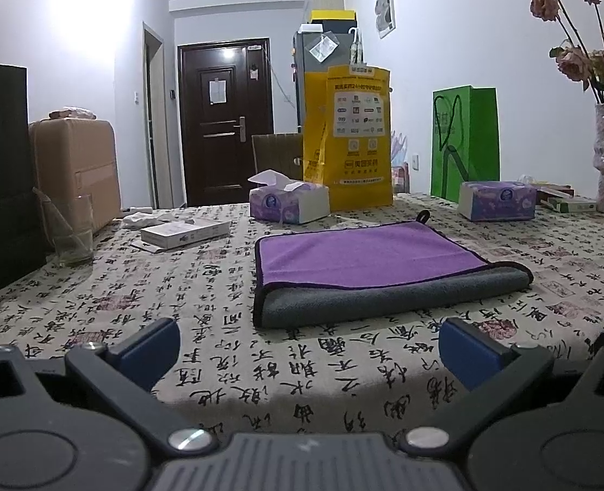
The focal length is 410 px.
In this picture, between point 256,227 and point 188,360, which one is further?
point 256,227

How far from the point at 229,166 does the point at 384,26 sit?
2.97m

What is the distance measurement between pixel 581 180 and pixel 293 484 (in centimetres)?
120.2

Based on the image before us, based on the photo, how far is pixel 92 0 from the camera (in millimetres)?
2461

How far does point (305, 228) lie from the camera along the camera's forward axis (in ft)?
2.41

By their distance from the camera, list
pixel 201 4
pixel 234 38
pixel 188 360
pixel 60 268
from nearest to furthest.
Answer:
pixel 188 360 → pixel 60 268 → pixel 201 4 → pixel 234 38

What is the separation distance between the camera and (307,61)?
10.598ft

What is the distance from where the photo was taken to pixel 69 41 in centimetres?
251.1

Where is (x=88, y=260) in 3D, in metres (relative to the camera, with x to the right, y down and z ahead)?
(-0.342, 0.027, 0.588)

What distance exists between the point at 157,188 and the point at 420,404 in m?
4.22

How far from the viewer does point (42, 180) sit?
591 millimetres

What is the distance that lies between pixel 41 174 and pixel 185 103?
4605 millimetres

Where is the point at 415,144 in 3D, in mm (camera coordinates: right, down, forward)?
(656, -577, 2236)

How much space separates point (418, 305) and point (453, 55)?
1.64 meters

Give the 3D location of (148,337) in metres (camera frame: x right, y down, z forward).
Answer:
(-0.048, 0.029, 0.119)

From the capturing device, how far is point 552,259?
48.0 centimetres

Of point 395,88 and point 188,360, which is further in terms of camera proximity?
point 395,88

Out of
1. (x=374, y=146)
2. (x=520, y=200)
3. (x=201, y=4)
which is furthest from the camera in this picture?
(x=201, y=4)

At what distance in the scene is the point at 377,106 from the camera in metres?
0.81

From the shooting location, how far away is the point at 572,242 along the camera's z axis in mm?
541

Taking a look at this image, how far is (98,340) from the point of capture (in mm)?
343

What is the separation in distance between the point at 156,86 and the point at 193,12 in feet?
4.00

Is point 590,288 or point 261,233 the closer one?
point 590,288
